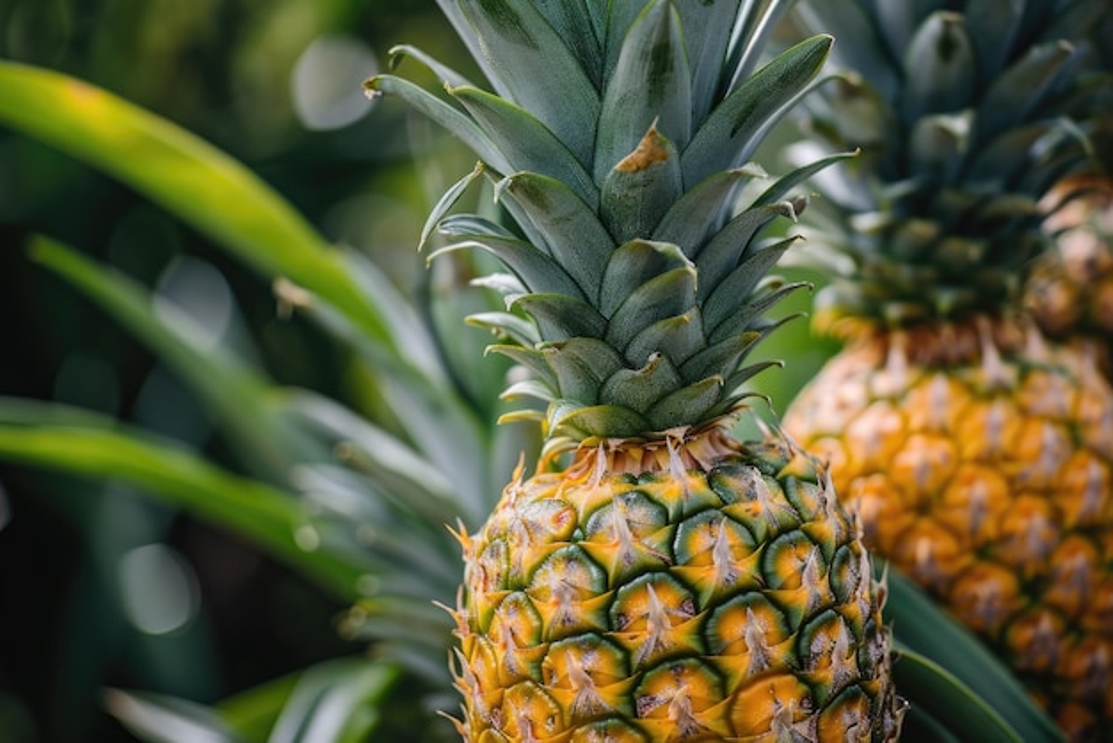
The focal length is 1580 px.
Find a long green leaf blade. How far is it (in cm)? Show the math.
Location: (962, 658)
Edges: (888, 576), (1060, 740)
Size in the image = √((1060 − 888)² + (740 − 576)²) = 238 px
True size ≈ 7.5 cm
Depth = focal length × true size ÷ size in the image = 1580 × 7.5 ÷ 238 = 49.8 cm
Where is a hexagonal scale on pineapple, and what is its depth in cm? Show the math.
Location: (656, 619)
Edges: (617, 592), (701, 653)
Size in the image = √((701 − 617)² + (653 − 592)²) = 104 px
True size ≈ 2.8 cm
Depth = focal length × true size ÷ size in the image = 1580 × 2.8 ÷ 104 = 42.5 cm
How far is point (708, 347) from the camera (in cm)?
44.9
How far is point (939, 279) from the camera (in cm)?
55.6
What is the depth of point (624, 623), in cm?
42.5
